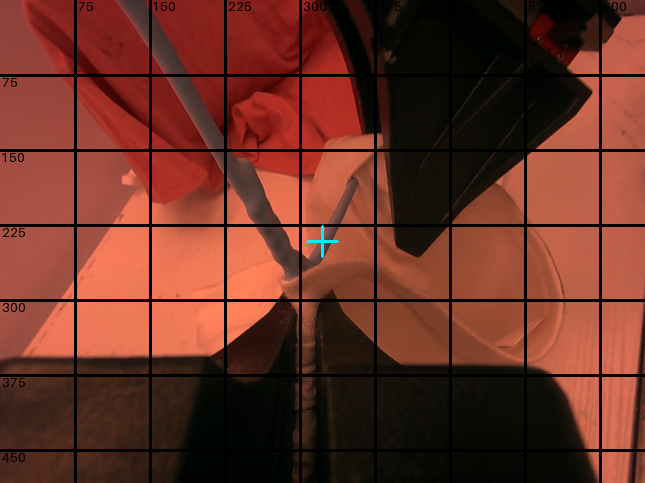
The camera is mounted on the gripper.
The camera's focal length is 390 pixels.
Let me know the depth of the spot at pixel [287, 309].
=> The depth is 11.4 cm.
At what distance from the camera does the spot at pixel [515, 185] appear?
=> About 44.1 cm.
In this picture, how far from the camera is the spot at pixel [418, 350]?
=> It's 15.3 cm away.
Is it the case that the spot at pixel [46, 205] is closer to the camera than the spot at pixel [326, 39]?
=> yep
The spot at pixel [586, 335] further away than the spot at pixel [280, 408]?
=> yep
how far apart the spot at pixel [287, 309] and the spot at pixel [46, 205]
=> That's roughly 62.1 cm.
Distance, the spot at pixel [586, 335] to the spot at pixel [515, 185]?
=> About 17.7 cm.
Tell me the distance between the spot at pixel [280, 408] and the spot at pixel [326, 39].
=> Around 71.6 cm, point to point.
